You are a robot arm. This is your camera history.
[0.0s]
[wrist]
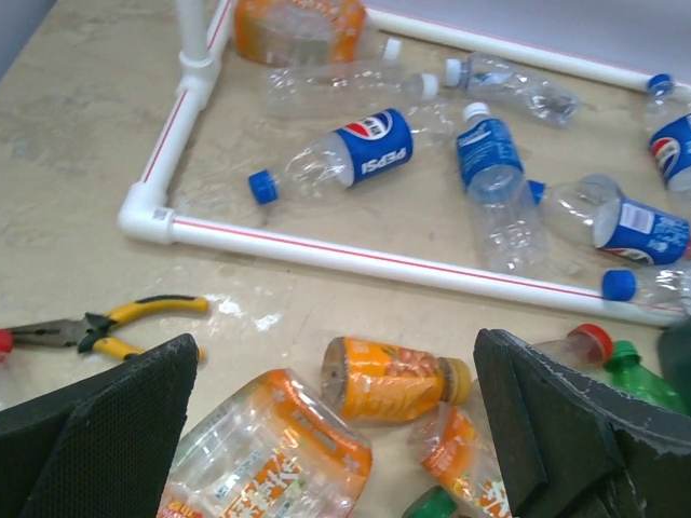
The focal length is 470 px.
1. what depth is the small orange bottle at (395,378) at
Around 35.0 centimeters.
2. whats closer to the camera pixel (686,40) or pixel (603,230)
Pixel (603,230).
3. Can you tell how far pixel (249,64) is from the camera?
Around 57.3 centimeters.
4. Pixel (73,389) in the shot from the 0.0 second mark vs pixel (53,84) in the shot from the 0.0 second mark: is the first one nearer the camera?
Yes.
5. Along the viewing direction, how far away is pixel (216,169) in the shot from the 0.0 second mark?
Around 49.1 centimeters.
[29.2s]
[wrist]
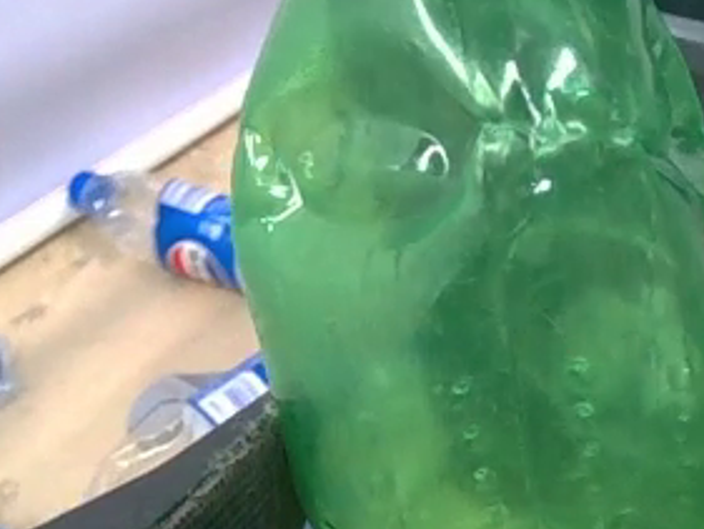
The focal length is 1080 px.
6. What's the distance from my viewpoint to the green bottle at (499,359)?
Around 11.9 centimeters.
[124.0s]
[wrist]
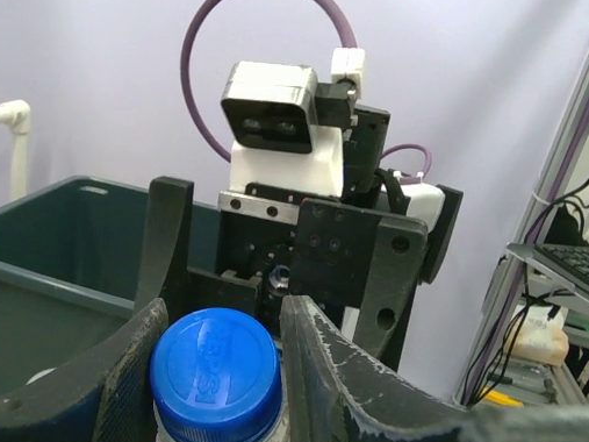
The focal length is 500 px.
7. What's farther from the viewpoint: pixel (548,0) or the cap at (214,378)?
Pixel (548,0).
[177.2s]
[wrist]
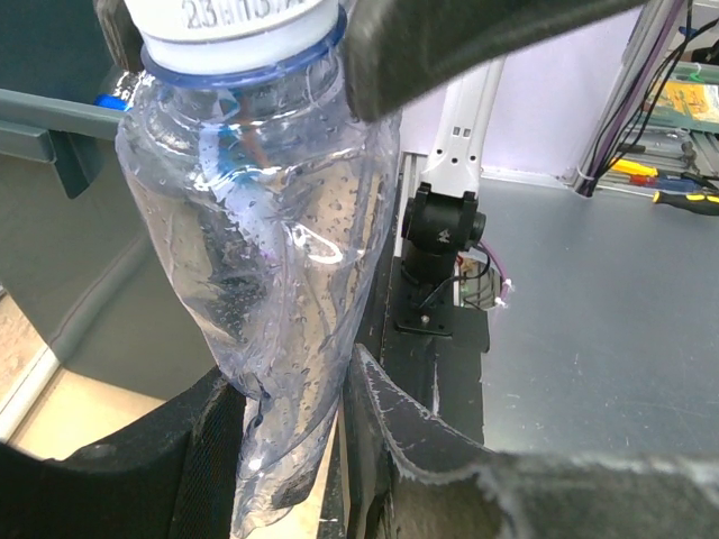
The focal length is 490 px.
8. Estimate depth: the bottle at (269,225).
Around 8.2 centimeters.
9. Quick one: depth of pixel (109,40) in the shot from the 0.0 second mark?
Around 55.9 centimeters.
